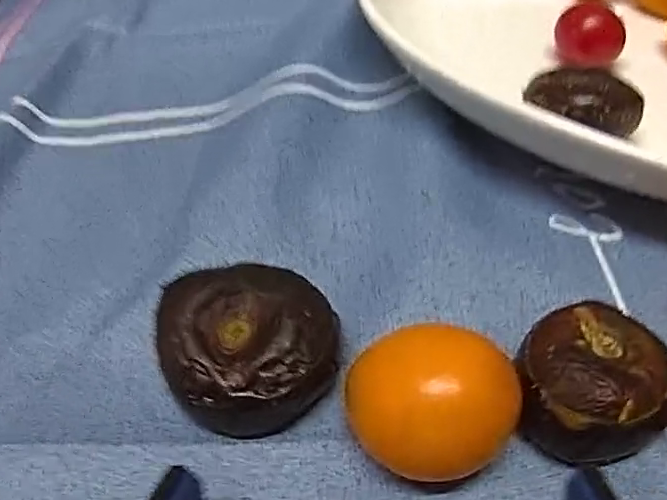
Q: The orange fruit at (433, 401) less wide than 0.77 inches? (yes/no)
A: No.
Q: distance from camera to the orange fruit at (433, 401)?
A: Around 12.2 centimetres.
